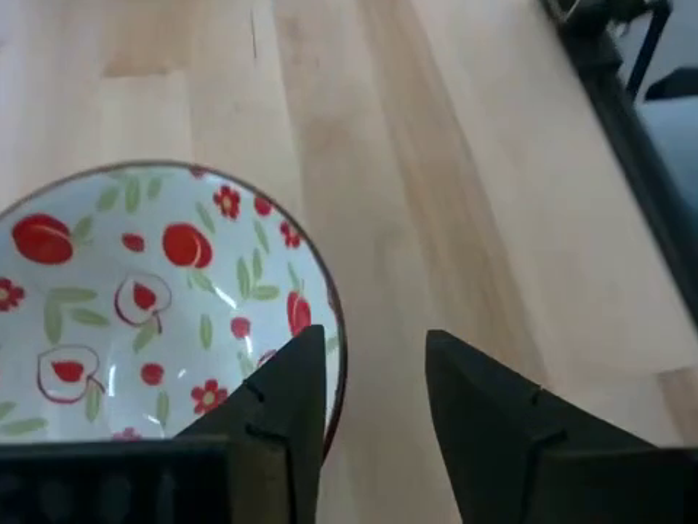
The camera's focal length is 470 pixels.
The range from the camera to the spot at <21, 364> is 14.8 cm.
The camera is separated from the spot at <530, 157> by 21.4 cm.
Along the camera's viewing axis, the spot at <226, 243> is 15.9 cm out.
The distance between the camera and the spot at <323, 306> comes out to 13.3 cm.
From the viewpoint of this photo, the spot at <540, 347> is 18.2 cm away.
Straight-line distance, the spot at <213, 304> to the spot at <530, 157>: 15.1 cm.
